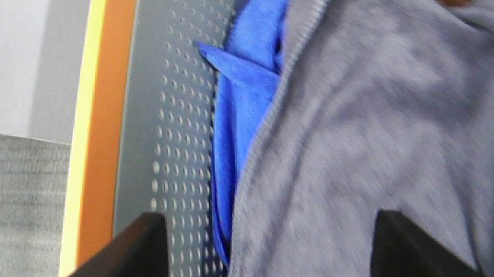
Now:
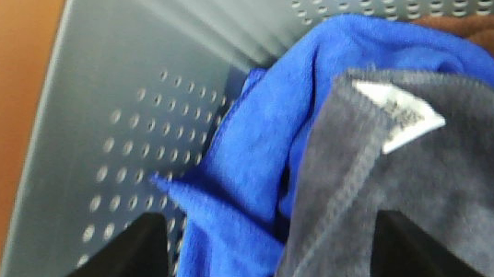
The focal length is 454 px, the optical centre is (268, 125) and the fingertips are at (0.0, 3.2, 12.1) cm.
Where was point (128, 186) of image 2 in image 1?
[183, 44]
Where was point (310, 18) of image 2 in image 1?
out of view
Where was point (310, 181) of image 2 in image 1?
[291, 27]
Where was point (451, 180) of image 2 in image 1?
[374, 21]
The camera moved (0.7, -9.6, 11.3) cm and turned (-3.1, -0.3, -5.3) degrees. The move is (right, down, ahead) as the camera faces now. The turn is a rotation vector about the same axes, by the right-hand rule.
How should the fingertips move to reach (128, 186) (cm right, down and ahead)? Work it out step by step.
Match in image 1: (183, 44)
Lens distortion: small
Corrected for the turn = (183, 44) rotated by (3.1, 0.3, 5.3) degrees = (194, 11)
Parallax in y = 11 − 186 = -175 px
Pixels from centre = 11 − 125 = -114 px
Depth = (focal length × move down − pixels from centre × move ahead) / parallax = (454 × (-9.6) − (-114) × 11.3) / (-175) = (-4358.4 − (-1288.2)) / (-175) = -3070.2 / (-175) = 17.5 cm
Right of the camera = (x − centre x) × depth / focal length = (128 − 268) × 17.5 / 454 = -5.4 cm
Down from the camera = (y − centre y) × depth / focal length = (186 − 125) × 17.5 / 454 = 2.4 cm
Offset = (right, down, depth) − fingertips = (-5.4, 2.4, 17.5) − (0.0, 3.2, 12.1) = (-5.4, -0.8, 5.4) cm
Is that point where the fingertips would close? no
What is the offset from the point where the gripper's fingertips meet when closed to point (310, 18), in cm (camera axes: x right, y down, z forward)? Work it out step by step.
Match in image 1: out of view, so can't triangulate
Depth ≈ 23.7 cm
Right of the camera = (x − centre x) × depth / focal length = (310 − 268) × 23.7 / 454 = 2.2 cm
Down from the camera = (y − centre y) × depth / focal length = (18 − 125) × 23.7 / 454 = -5.6 cm
Offset = (right, down, depth) − fingertips = (2.2, -5.6, 23.7) − (0.0, 3.2, 12.1) = (2.2, -8.8, 11.6) cm
Is that point where the fingertips would close? no
